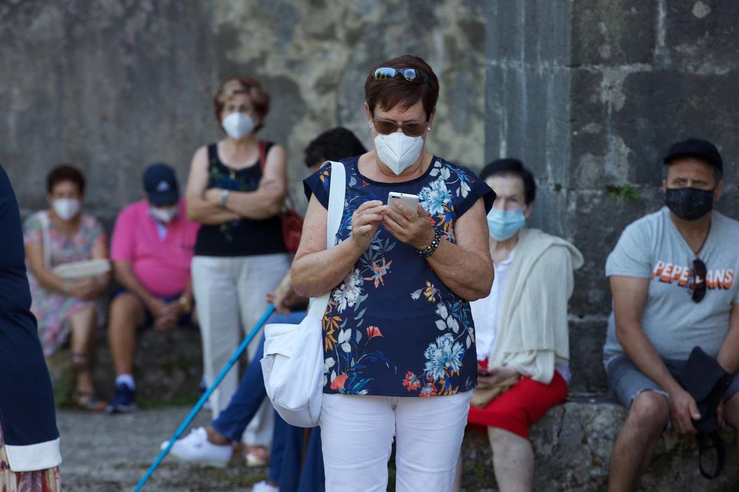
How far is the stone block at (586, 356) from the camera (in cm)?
979.1
